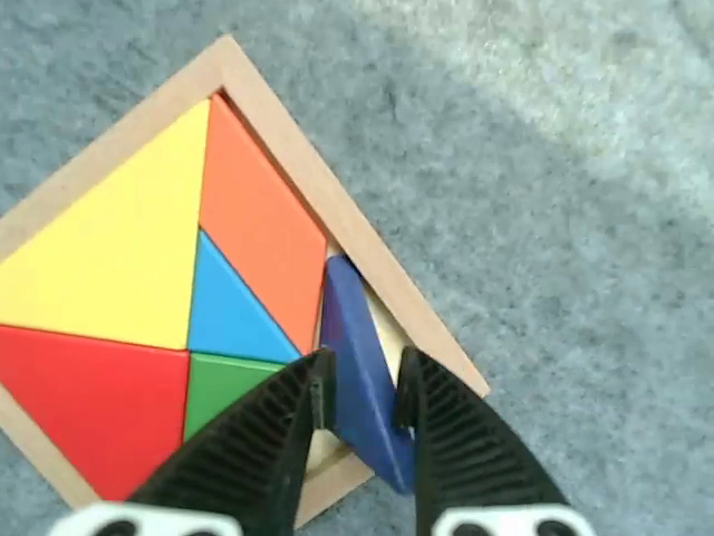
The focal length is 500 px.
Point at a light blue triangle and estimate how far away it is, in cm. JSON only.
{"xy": [233, 307], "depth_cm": 13.8}
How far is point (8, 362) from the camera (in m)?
0.140
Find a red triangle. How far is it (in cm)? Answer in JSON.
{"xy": [89, 392], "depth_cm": 14.1}
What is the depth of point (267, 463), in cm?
8.7
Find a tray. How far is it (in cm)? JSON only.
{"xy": [289, 158], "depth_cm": 13.4}
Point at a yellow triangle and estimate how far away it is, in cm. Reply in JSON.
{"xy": [124, 240], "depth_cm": 13.4}
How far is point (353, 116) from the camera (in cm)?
14.1
